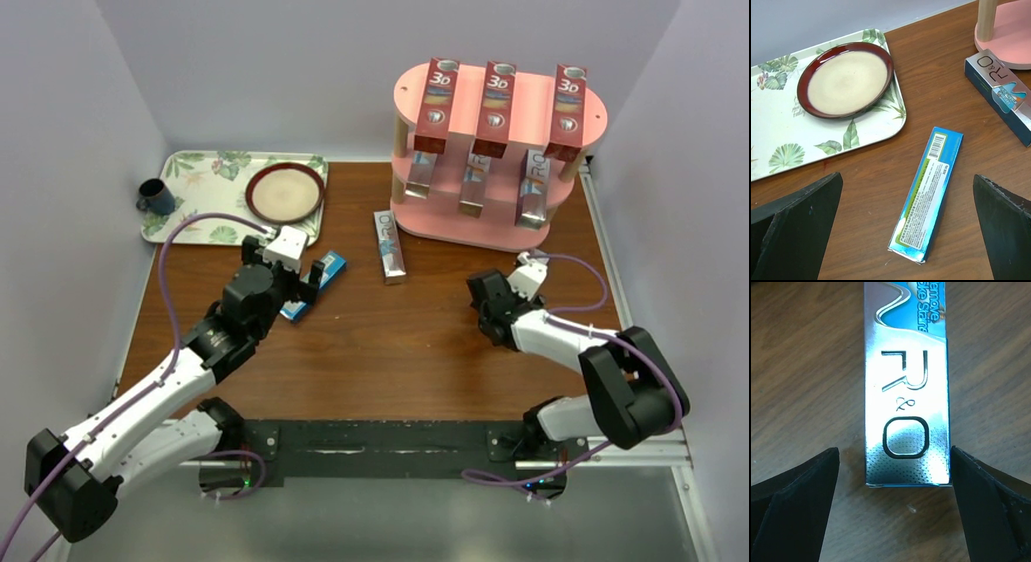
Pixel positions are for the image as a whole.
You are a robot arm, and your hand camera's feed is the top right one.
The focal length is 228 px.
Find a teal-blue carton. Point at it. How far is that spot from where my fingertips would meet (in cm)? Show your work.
Where the fingertips would meet: pixel (906, 179), depth ≈ 14.8 cm
Teal-blue carton: pixel (927, 195), depth ≈ 31.1 cm
Forward = object depth − fingertip depth = 31.1 − 14.8 = 16.3 cm
Right of the fingertips ≈ 1.9 cm
Down from the fingertips ≈ 4.9 cm
Straight-line distance = √(forward² + right² + down²) = √(16.3² + 1.9² + 4.9²) = 17.1 cm
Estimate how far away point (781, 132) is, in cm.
45.0
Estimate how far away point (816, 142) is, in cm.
42.4
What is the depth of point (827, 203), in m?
0.124
